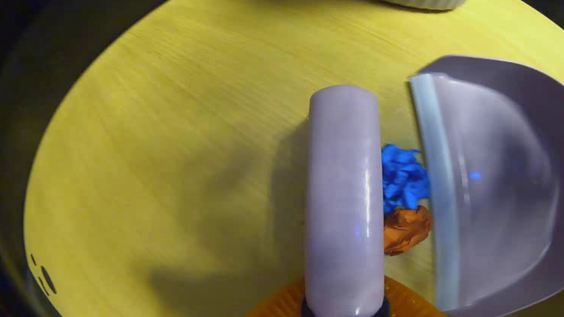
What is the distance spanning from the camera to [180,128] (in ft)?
0.586

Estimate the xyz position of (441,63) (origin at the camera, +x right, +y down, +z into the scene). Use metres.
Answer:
(0.126, -0.095, 0.155)

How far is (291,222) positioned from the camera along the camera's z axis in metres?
0.146

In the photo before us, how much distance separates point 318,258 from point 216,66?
0.185 m

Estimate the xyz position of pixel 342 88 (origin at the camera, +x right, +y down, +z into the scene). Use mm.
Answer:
(32, -45, 126)

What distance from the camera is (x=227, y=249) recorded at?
14.7 centimetres

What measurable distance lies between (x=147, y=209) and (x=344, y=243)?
14.9 centimetres

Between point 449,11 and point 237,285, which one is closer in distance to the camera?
point 237,285

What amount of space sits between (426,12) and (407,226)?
0.256 m

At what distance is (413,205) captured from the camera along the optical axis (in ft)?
0.404

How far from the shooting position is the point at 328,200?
108 mm

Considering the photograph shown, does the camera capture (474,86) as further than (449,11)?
No

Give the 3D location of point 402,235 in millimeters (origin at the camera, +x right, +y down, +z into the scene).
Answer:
(68, 51, 121)

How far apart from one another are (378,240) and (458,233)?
76 millimetres

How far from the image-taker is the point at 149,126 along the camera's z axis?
0.185 metres

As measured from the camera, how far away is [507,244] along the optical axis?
0.110 meters

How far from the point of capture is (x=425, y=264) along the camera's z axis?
12.5 cm

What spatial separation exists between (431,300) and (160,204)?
0.209m

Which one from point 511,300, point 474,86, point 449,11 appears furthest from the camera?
point 449,11

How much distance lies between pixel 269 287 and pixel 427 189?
0.127 metres

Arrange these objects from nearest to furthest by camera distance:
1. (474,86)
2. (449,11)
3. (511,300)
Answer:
(511,300), (474,86), (449,11)

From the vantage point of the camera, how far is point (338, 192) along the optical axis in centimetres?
10.8
